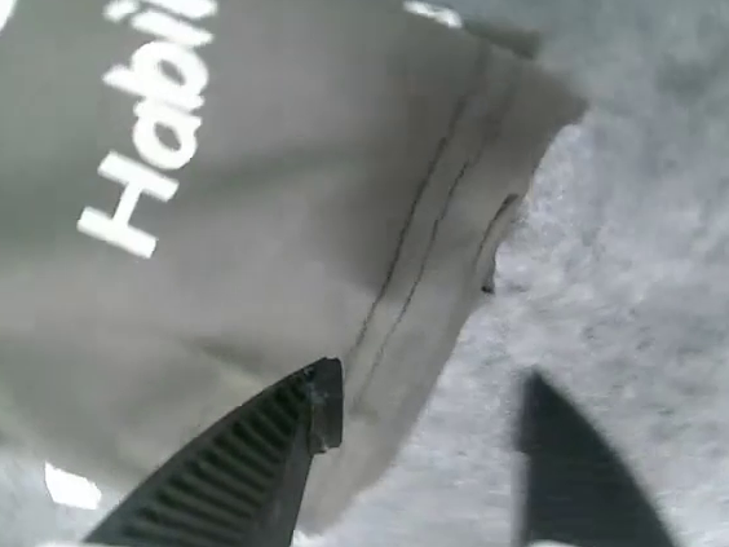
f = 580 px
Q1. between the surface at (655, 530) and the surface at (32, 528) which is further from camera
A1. The surface at (32, 528)

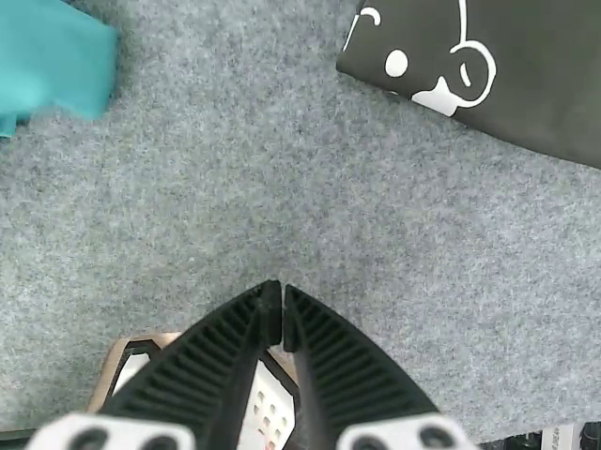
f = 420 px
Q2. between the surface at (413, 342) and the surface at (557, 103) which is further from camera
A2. The surface at (413, 342)

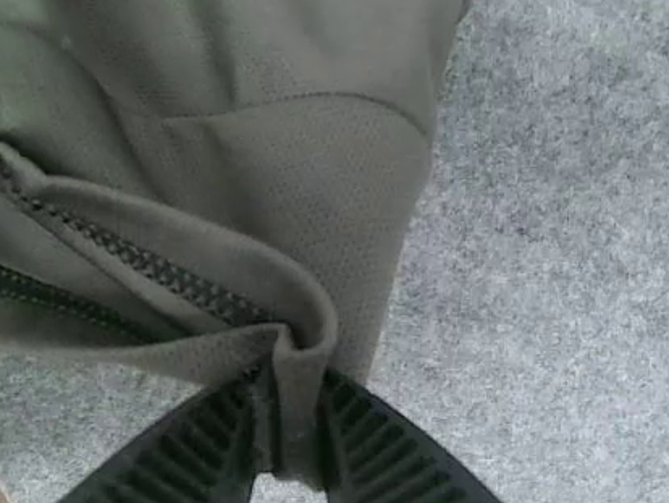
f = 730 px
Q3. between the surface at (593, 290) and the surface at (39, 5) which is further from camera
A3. The surface at (593, 290)

